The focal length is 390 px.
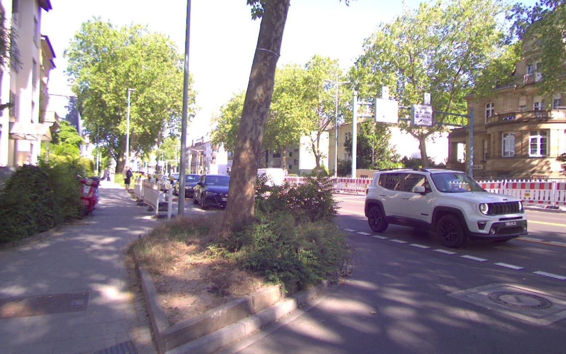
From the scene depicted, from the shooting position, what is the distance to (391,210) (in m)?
10.3

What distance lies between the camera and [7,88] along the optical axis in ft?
74.4

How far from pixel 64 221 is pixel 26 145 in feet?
58.5

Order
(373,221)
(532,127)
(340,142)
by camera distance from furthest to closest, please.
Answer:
(340,142)
(532,127)
(373,221)

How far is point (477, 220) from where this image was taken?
26.4 feet

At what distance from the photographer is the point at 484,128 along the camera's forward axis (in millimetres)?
44369

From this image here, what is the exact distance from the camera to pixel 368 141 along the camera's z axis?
53.1 meters

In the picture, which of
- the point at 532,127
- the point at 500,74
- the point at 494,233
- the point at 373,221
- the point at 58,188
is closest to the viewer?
the point at 494,233

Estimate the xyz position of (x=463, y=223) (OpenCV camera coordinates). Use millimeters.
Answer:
(3823, 954, 8333)

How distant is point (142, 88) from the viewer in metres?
46.4

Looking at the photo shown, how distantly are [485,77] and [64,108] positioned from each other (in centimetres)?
5557

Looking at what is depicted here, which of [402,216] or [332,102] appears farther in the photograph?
[332,102]

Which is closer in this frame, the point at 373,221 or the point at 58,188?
the point at 58,188

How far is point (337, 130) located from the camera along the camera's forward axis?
71.5 m

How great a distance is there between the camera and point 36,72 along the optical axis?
27.6 metres

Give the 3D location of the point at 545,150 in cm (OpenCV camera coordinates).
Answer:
(2350, -226, 3509)

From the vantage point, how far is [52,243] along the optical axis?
732 cm

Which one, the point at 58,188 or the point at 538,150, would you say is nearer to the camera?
the point at 58,188

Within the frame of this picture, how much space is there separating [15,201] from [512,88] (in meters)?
45.8

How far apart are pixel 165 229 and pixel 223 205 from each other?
8.60 metres

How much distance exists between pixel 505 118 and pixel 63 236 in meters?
39.1

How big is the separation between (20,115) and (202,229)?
22996mm

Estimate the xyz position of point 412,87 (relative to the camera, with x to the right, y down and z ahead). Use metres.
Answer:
(12.21, -8.16, 36.73)
